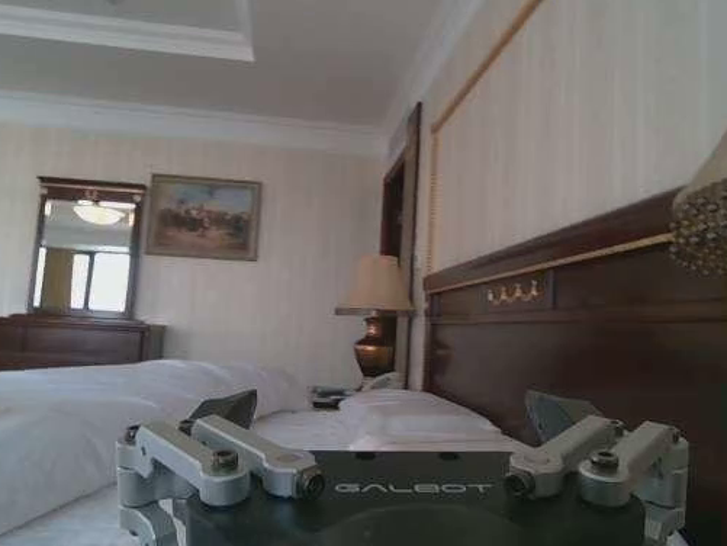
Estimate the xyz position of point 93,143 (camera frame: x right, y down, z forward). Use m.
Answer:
(-1.927, -0.929, 4.049)

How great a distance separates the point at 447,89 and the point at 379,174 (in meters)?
1.664

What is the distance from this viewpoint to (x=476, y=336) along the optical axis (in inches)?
75.54

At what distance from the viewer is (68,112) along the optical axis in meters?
4.039

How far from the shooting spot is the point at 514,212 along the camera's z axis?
5.776 ft

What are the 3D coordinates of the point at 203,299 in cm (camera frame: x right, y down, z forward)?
(-113.9, 19.2, 407.1)

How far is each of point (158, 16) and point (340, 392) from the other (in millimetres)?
2264

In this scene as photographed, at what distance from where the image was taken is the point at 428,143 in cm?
297.5

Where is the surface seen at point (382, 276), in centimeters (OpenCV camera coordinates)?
(9.7, 1.8, 290.9)

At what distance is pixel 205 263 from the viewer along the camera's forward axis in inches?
161.10

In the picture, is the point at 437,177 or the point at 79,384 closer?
the point at 79,384

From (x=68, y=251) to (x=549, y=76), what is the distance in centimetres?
350.2

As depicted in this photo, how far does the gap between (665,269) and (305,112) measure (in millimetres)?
3433

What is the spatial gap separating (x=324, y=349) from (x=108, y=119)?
227.0cm

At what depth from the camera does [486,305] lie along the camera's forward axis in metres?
1.832

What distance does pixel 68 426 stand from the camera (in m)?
1.067

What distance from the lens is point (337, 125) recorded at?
4294mm

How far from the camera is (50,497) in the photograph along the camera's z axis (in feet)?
3.149

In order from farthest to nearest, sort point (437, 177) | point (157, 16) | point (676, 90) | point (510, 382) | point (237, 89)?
1. point (237, 89)
2. point (157, 16)
3. point (437, 177)
4. point (510, 382)
5. point (676, 90)

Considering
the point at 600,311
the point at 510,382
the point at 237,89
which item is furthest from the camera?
the point at 237,89

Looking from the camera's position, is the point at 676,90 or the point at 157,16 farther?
the point at 157,16

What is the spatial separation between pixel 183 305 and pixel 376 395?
2.333 m

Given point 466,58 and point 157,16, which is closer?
point 466,58
